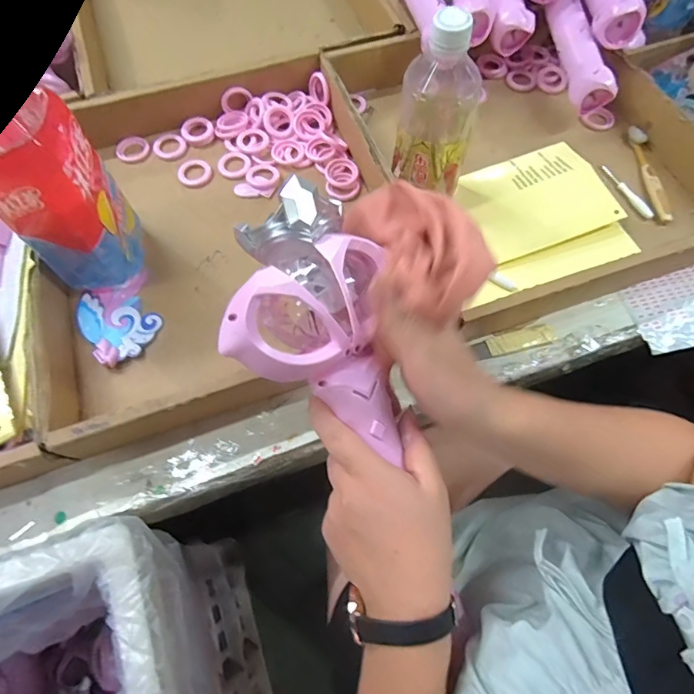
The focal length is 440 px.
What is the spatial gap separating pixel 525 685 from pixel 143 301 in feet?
1.390

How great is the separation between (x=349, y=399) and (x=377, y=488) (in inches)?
2.15

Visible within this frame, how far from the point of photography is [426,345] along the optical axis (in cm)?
25.2

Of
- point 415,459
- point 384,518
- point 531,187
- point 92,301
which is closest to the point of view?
point 384,518

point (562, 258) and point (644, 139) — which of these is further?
point (644, 139)

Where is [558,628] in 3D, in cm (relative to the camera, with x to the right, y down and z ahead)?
(11.6, 15.4, 24.3)

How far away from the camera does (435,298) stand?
0.798 feet

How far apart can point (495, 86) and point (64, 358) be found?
0.583 meters

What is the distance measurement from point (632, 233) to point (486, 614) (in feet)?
1.326

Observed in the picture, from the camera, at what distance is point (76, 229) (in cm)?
36.1

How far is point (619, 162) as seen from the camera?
511 millimetres

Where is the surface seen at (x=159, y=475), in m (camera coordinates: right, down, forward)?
(-0.161, 0.110, 0.380)

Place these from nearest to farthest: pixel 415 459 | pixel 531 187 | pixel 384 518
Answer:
pixel 384 518, pixel 415 459, pixel 531 187

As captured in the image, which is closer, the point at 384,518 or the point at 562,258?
the point at 384,518

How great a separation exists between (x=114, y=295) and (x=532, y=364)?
0.416m

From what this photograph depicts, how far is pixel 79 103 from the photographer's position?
1.564 feet

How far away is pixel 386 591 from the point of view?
250mm

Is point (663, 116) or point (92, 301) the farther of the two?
point (663, 116)

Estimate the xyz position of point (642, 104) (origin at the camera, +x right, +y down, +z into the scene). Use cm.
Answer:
(34.2, -28.0, 51.2)

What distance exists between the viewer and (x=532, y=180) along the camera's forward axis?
0.487 metres

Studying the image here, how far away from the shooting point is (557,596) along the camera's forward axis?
0.263 m

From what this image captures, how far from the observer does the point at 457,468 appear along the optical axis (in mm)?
415

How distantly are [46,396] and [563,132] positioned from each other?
60.7 centimetres
